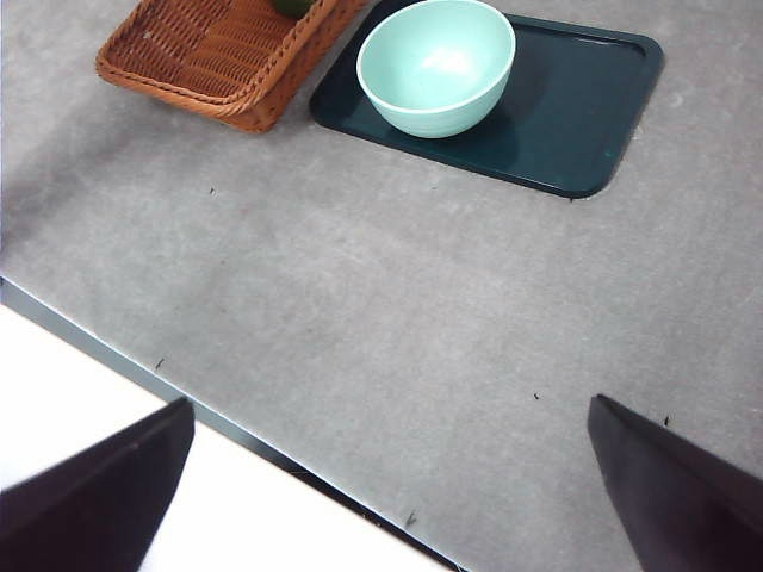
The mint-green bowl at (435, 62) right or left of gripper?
right
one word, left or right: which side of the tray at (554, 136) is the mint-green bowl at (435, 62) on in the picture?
left
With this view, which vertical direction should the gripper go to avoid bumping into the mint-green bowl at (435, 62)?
down
